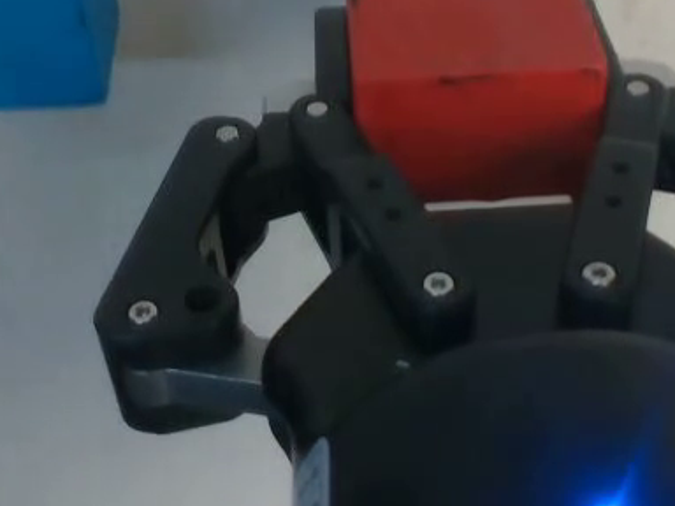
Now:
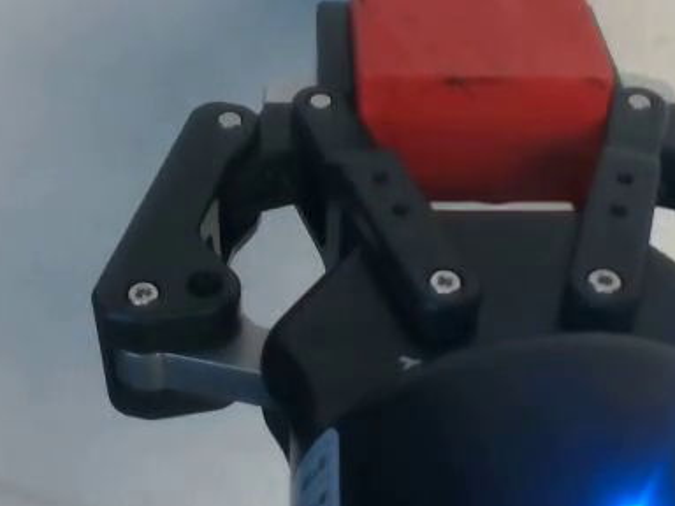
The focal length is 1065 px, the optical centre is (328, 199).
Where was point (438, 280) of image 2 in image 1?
moved
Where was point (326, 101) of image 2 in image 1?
moved
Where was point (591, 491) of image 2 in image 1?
on the gripper
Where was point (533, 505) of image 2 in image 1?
on the gripper
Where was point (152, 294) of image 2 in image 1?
moved
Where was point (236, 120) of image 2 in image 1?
moved
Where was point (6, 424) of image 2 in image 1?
out of view
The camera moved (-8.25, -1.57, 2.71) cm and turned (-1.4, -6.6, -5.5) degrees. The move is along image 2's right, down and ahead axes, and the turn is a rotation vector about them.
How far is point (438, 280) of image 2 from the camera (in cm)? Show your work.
In image 1: it moved, so can't triangulate
Depth ≈ 13.9 cm
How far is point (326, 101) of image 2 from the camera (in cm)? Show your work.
In image 1: it moved, so can't triangulate
Depth ≈ 18.5 cm
